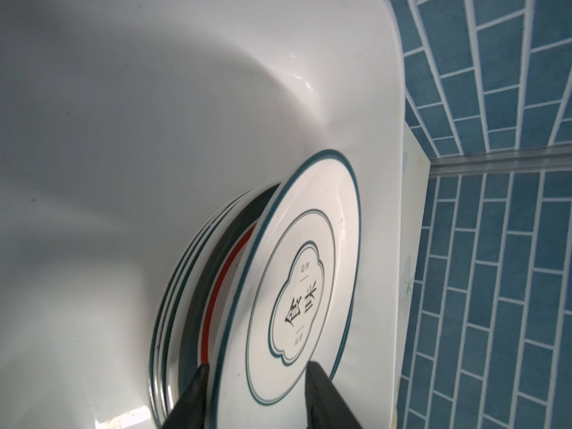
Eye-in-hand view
Query: The spot at column 111, row 286 — depth (cm)? Leave out the unit.
Result: 10.6
Query: How far away from the viewer does the spot at column 255, row 366 sit (cm)? Leave out the unit.
Result: 10.9
Query: distance from camera to the spot at column 52, row 307 (cm)? Leave out the unit.
Result: 8.9
Query: Given the spot at column 343, row 259 and the spot at column 9, row 311, return the one closer to the camera.
Result: spot at column 9, row 311
Query: Compute the depth of the spot at column 150, row 233 in camera coordinates. (in cm) Leave out the unit.
Result: 12.0
